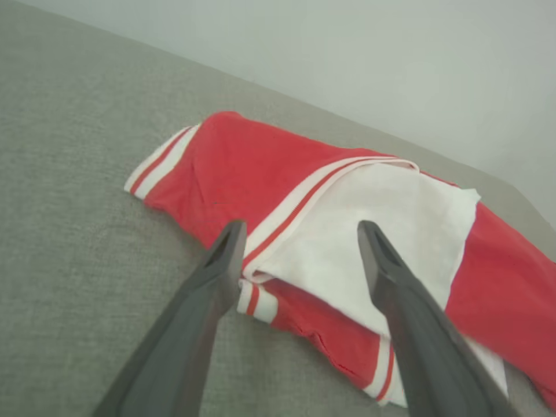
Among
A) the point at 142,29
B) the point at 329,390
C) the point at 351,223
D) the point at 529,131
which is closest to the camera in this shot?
the point at 329,390

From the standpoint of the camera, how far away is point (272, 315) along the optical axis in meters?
0.132

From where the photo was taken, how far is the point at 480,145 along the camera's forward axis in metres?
0.687

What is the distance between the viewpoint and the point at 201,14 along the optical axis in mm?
453

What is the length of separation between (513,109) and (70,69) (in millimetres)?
826

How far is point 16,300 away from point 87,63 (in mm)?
200

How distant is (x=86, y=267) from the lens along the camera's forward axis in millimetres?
131

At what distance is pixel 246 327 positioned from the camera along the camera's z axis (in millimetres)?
143

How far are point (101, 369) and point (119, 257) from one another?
0.166ft

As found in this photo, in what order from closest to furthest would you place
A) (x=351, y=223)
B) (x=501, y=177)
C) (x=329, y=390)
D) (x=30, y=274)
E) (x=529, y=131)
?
(x=30, y=274), (x=329, y=390), (x=351, y=223), (x=529, y=131), (x=501, y=177)

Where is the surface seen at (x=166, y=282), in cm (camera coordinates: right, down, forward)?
(-5.6, 3.8, 14.1)

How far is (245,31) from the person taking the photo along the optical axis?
0.475m

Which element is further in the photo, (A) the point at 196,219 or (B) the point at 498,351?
(B) the point at 498,351

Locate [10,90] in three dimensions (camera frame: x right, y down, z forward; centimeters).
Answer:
(-17.0, -7.5, 18.0)

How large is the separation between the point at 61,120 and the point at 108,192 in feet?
0.215

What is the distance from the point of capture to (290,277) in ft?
0.459

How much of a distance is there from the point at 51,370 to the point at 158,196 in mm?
89

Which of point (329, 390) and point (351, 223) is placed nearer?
point (329, 390)

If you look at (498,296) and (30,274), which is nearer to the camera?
(30,274)

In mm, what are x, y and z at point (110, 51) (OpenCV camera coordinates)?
(-153, -144, 262)

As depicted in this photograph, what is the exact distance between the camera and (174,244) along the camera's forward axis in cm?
15.6

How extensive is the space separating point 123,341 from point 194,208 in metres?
0.070

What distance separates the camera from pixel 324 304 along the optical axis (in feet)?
0.486
